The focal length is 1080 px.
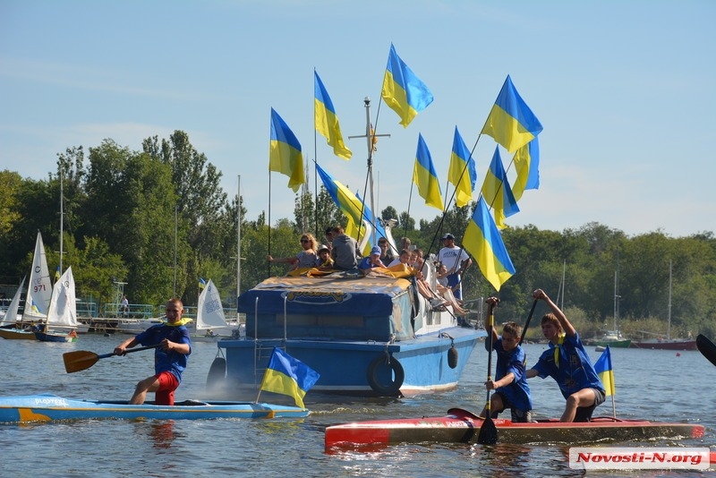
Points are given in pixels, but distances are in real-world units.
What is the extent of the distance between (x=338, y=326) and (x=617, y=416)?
573cm

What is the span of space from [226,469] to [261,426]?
3.44 meters

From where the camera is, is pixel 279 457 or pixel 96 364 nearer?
pixel 279 457

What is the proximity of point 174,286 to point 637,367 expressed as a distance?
108ft

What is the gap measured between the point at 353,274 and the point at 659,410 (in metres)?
7.44

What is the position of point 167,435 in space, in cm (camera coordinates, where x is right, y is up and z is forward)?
(-266, -275, 1505)

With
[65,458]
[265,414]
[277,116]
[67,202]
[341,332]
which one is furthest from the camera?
[67,202]

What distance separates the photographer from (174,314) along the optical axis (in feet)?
50.4

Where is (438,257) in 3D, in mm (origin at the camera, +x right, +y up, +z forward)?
(1971, -446, 26172)

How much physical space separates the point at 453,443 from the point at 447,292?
10736 millimetres

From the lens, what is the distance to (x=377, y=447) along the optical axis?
47.5 feet

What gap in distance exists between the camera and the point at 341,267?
2236 cm

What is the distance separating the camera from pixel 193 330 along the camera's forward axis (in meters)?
61.9

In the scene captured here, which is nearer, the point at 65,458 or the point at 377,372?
the point at 65,458

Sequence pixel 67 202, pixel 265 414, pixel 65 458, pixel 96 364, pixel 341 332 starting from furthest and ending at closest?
pixel 67 202 > pixel 96 364 > pixel 341 332 > pixel 265 414 > pixel 65 458

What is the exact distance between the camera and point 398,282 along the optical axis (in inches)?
850

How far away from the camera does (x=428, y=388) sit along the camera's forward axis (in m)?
22.5

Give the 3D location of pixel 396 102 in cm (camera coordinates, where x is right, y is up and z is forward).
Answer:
(95, 334, 2628)

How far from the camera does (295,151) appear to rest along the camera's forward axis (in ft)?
81.1

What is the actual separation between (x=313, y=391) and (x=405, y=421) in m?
5.74

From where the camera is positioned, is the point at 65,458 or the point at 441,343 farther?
the point at 441,343

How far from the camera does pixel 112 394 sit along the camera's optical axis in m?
22.1

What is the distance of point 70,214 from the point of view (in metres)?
75.9
